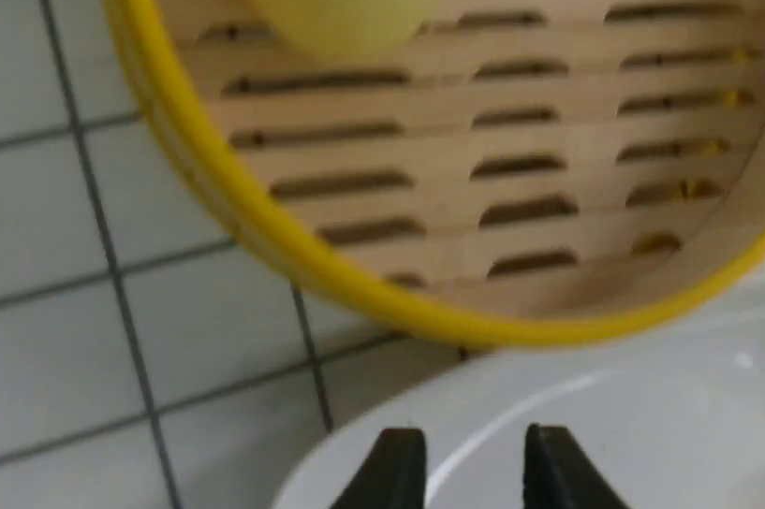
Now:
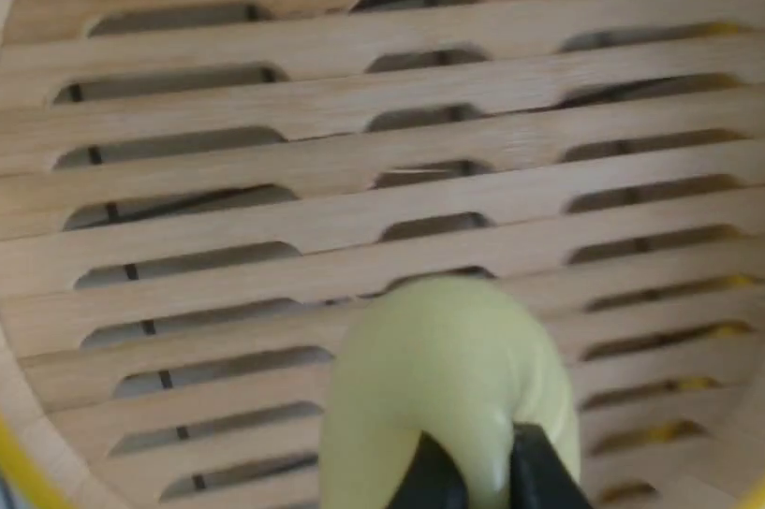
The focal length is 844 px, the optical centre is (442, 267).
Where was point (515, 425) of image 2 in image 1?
on the gripper
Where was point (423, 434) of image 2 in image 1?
on the gripper
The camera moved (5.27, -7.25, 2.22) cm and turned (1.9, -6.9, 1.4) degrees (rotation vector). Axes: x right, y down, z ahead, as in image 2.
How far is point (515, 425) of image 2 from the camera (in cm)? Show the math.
Match in image 1: it moves with the camera, so can't triangulate
Depth by eye: about 11.2 cm
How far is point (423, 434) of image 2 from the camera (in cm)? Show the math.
Match in image 1: it moves with the camera, so can't triangulate
Depth by eye: about 10.9 cm
